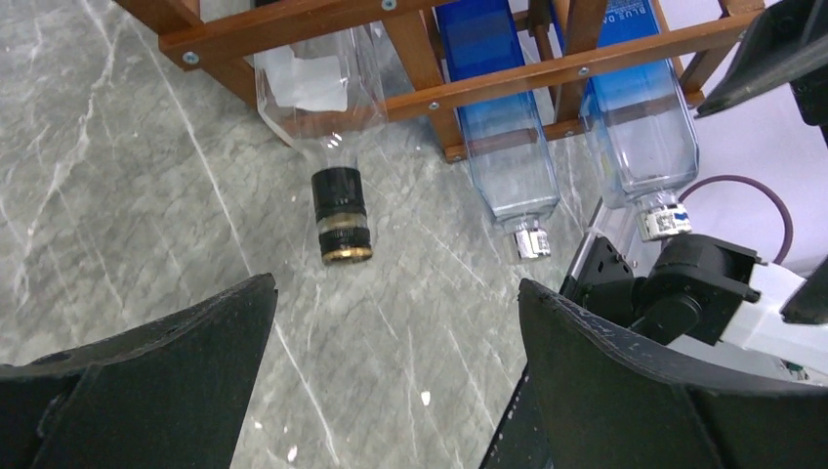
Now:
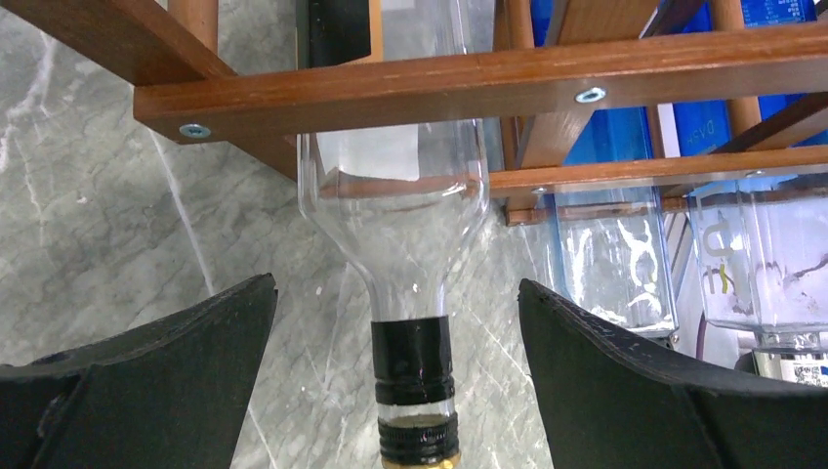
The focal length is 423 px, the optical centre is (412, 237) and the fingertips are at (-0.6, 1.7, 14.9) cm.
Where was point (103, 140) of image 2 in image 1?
[145, 100]
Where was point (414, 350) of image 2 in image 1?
[336, 183]
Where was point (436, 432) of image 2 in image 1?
[350, 230]
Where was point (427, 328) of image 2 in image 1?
[346, 174]
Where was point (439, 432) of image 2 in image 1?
[353, 231]
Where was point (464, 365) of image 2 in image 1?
[416, 262]
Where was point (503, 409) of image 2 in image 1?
[456, 299]
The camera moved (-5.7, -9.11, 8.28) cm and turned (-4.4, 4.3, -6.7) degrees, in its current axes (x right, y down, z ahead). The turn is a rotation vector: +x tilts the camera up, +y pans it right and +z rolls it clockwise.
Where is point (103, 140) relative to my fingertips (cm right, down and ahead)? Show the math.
Same point in image 1: (145, 100)
Lens distortion: small
With the camera's turn undone = (145, 100) rotated by (4.4, -4.3, 6.7) degrees = (110, 20)
Disparity in y = 20 - 140 = -120 px
Pixels from centre = 20 - 237 = -217 px
Depth = (focal length · move down - pixels from centre · move ahead) / disparity = (423 · (-9.11) - (-217) · 8.28) / (-120) = (-3853.53 - (-1796.76)) / (-120) = -2056.77 / (-120) = 17.1 cm
Right of the camera ≈ -12.7 cm
Down from the camera ≈ -4.0 cm
From the fingertips = (right, down, depth) - fingertips = (-12.7, -4.0, 17.1) - (-0.6, 1.7, 14.9) = (-12.1, -5.7, 2.2) cm
Between the fingers? no
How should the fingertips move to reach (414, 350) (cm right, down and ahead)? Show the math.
Same point in image 1: (336, 183)
Lens distortion: small
With the camera's turn undone = (336, 183) rotated by (4.4, -4.3, 6.7) degrees = (310, 138)
Disparity in y = 138 - 350 = -212 px
Pixels from centre = 138 - 237 = -99 px
Depth = (focal length · move down - pixels from centre · move ahead) / disparity = (423 · (-9.11) - (-99) · 8.28) / (-212) = (-3853.53 - (-819.72)) / (-212) = -3033.81 / (-212) = 14.3 cm
Right of the camera = (x - centre x) · depth / focal length = (414 - 412) · 14.3 / 423 = 0.1 cm
Down from the camera = (y - centre y) · depth / focal length = (350 - 237) · 14.3 / 423 = 3.8 cm
From the fingertips = (right, down, depth) - fingertips = (0.1, 3.8, 14.3) - (-0.6, 1.7, 14.9) = (0.7, 2.1, -0.6) cm
Between the fingers? yes
